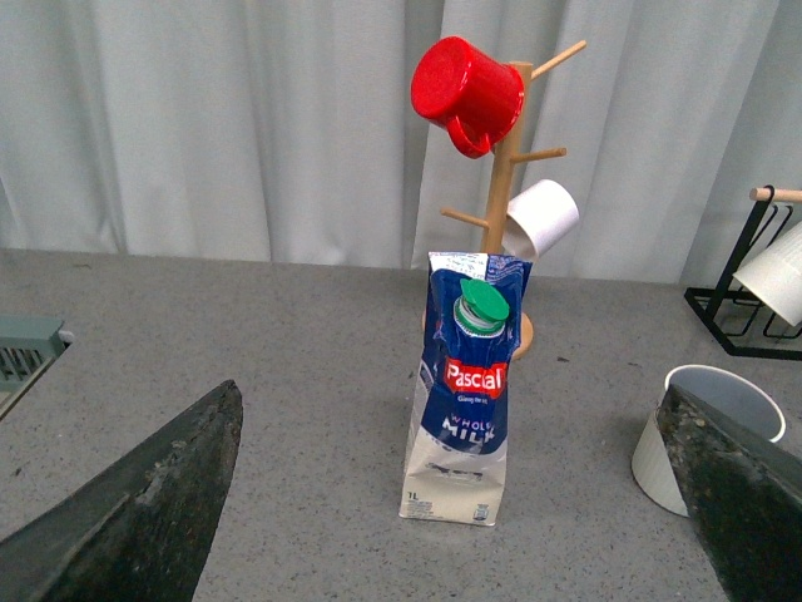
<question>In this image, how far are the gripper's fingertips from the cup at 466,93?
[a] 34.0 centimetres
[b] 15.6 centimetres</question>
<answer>[a] 34.0 centimetres</answer>
